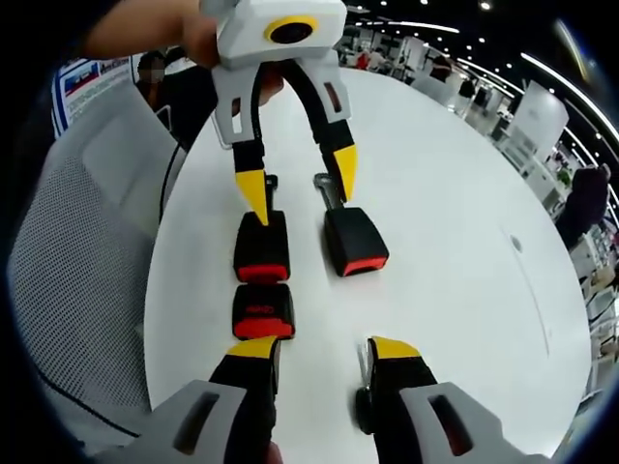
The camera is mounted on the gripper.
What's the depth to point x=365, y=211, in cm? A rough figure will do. 26 cm
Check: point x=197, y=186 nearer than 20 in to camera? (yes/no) yes
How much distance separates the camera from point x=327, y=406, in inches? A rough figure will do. 5 in
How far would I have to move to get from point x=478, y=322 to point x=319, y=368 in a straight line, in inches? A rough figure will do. 8 in
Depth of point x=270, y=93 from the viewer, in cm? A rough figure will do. 15 cm
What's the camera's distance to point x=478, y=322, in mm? 187 mm
